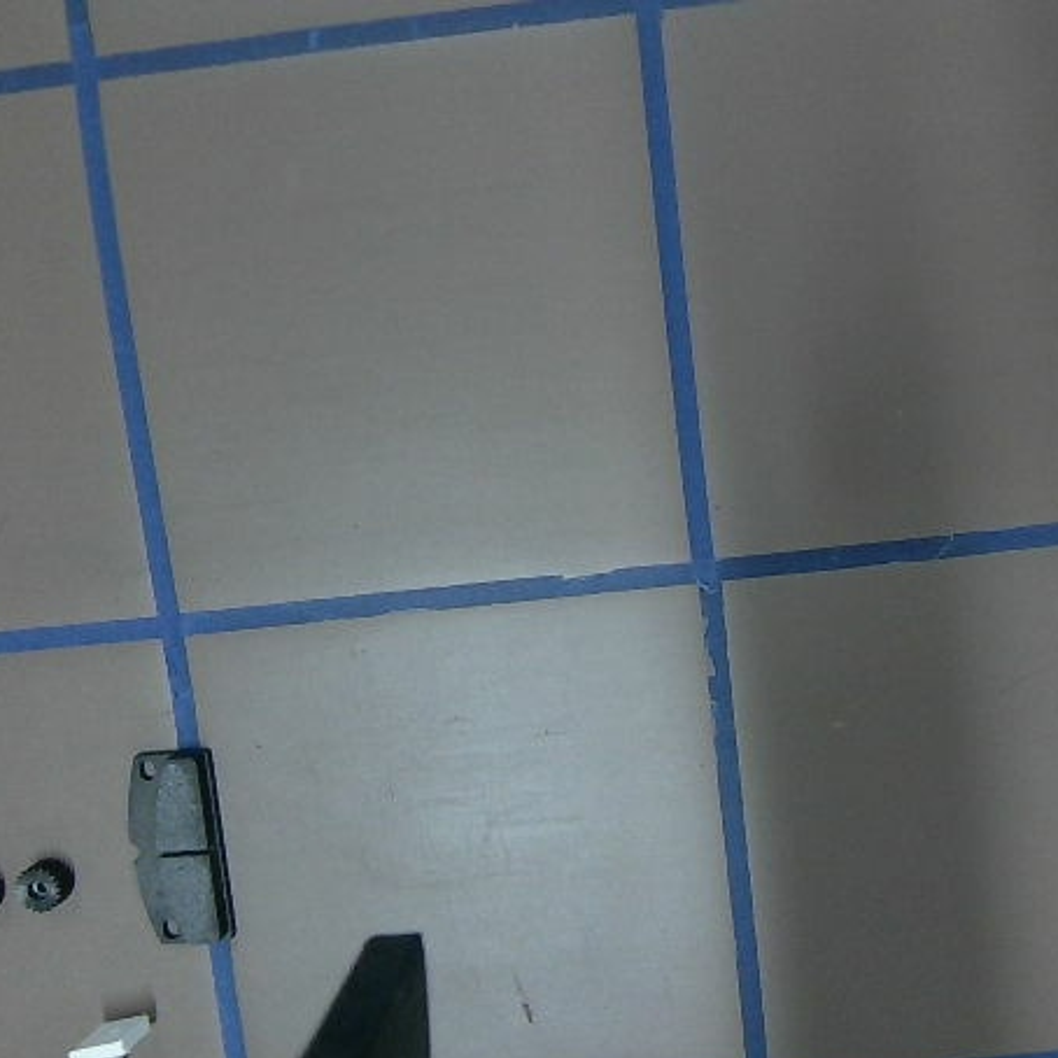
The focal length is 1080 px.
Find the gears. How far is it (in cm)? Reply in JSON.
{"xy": [52, 882], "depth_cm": 48.7}
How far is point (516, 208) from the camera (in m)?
0.455
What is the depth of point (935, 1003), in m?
0.491
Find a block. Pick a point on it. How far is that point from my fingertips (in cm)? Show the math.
Where the fingertips would meet: pixel (749, 951), depth ≈ 16.0 cm
Block: pixel (178, 844), depth ≈ 48.1 cm
Forward = object depth - fingertip depth = 48.1 - 16.0 = 32.1 cm
Right of the fingertips ≈ -23.0 cm
Down from the fingertips ≈ 6.8 cm
Straight-line distance = √(forward² + right² + down²) = √(32.1² + (-23.0)² + 6.8²) = 40.1 cm
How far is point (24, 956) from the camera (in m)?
0.500
